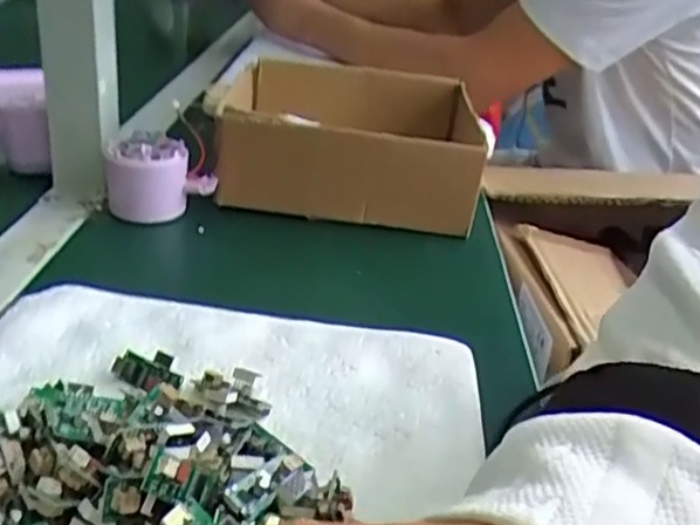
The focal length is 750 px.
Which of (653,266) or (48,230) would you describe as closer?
(653,266)

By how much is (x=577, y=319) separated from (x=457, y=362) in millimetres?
126

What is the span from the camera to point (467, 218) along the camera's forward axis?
542 mm

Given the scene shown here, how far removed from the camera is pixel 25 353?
36.8 cm

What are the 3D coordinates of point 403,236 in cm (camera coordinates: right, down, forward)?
(3.9, -1.9, 54.5)

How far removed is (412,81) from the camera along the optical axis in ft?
2.19

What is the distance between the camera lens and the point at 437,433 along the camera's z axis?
0.35m

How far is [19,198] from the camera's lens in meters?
0.60

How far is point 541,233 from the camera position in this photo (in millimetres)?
610

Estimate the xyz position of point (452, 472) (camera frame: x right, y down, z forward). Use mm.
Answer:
(44, 90, 321)

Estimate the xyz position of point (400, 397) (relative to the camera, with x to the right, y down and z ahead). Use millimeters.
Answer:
(25, 66, 366)

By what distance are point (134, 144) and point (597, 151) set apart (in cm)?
61.1

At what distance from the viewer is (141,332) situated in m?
0.39

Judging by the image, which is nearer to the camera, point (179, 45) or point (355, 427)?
point (355, 427)

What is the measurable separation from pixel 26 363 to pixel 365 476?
17.4 centimetres

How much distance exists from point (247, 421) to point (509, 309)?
206mm

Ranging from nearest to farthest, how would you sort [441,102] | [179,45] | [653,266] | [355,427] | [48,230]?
1. [653,266]
2. [355,427]
3. [48,230]
4. [441,102]
5. [179,45]

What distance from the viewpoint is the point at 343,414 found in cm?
35.1

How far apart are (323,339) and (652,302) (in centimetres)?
20.5

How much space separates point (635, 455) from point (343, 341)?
0.24 metres

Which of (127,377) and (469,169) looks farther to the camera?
(469,169)

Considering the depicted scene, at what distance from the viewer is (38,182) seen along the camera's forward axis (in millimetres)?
594

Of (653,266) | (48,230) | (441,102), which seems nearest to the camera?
(653,266)
